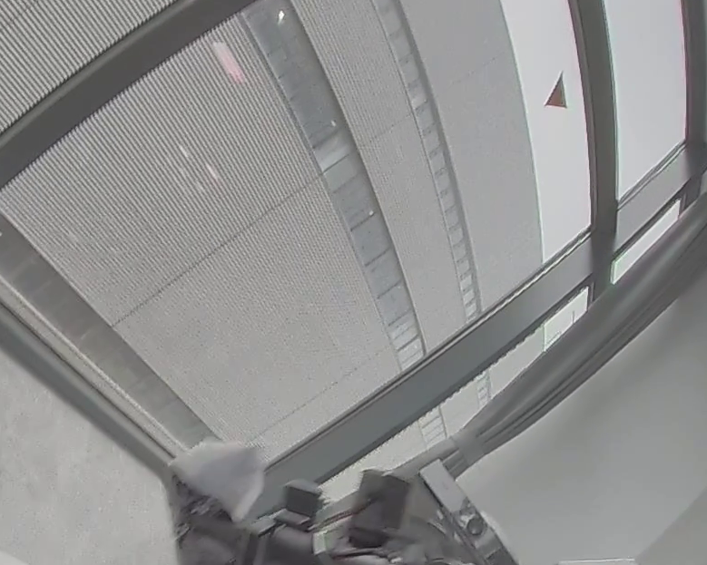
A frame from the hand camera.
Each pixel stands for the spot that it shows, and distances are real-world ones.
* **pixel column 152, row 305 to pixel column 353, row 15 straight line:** 864 mm.
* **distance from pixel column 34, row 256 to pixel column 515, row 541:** 1897 mm.
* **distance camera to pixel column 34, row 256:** 894 mm.
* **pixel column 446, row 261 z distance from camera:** 1675 mm.
